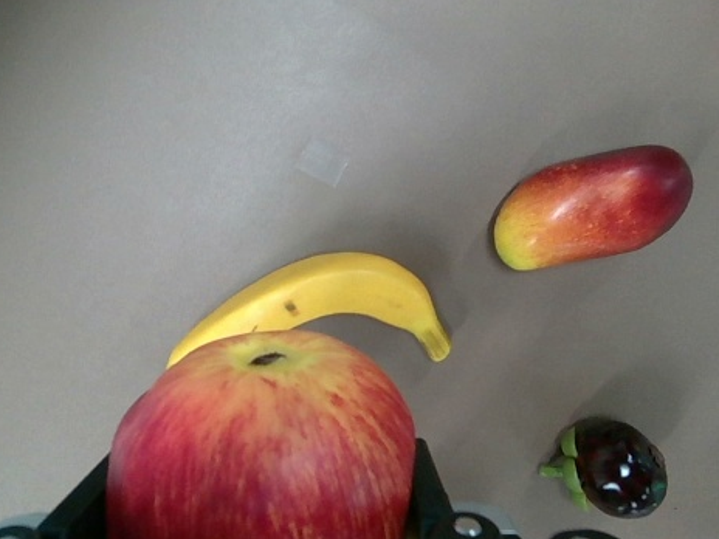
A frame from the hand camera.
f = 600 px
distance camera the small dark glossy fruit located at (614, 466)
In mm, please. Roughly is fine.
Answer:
384 mm.
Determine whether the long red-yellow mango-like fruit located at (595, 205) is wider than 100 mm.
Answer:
No.
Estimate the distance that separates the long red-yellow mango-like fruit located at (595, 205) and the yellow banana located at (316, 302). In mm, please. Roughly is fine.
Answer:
175 mm.
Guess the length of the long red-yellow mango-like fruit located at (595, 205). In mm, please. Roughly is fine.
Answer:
117 mm.
